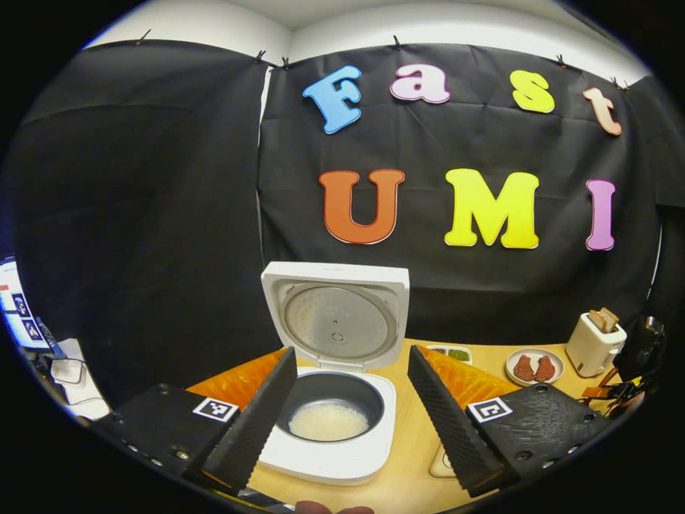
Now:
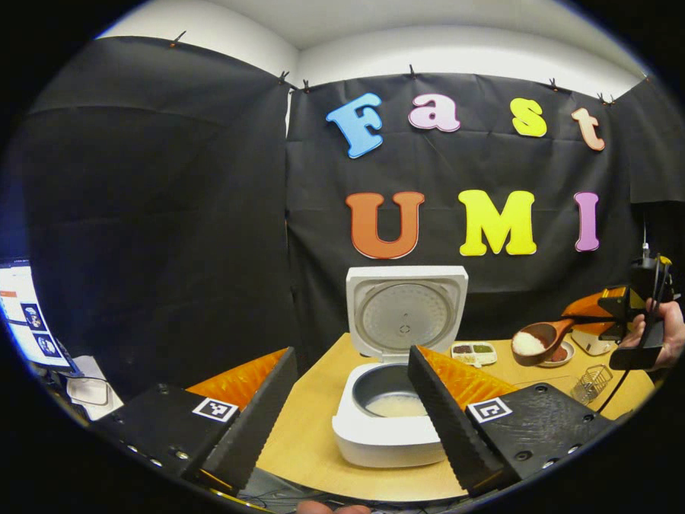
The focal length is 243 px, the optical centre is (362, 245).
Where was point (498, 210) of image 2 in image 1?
[494, 194]
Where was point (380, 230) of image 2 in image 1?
[354, 211]
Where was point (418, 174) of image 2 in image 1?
[399, 150]
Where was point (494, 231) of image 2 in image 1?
[487, 217]
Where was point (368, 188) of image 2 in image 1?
[343, 165]
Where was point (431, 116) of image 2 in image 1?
[417, 86]
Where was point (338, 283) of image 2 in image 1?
hidden
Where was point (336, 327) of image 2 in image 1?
hidden
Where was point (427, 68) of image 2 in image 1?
[415, 40]
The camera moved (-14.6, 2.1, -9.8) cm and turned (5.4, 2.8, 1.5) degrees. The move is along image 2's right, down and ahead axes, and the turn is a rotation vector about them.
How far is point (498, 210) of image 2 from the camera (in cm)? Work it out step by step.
In image 1: (494, 194)
Lens distortion: too large to triangulate
Estimated depth: about 86.5 cm
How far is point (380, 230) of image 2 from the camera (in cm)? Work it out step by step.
In image 1: (354, 211)
Lens distortion: small
Without the rotation = (354, 211) rotated by (-5.4, -2.8, -1.5) degrees = (342, 234)
Disparity in x = 342 - 380 = -38 px
Pixels from centre = 342 - 362 = -20 px
Depth = (focal length * move right - pixels from centre * move ahead) / disparity = (243 * (-14.6) - (-20) * (-9.8)) / (-38) = (-3547.8 - 196) / (-38) = -3743.8 / (-38) = 98.5 cm
